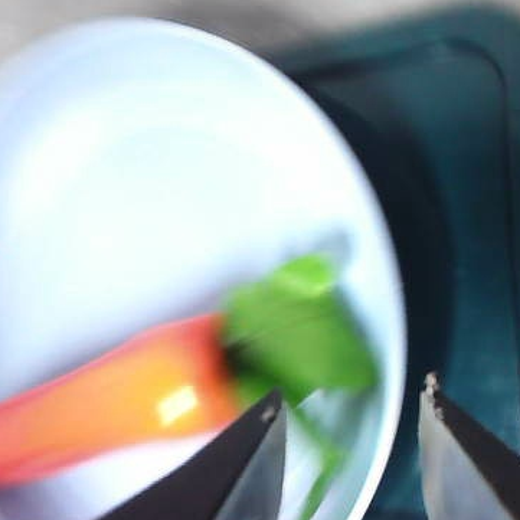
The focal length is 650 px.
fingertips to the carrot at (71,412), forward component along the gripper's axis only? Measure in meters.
That'd be 0.075 meters.
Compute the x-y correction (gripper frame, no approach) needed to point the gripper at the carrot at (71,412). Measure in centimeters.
It's 9.1 centimeters to the left and 4.2 centimeters down.
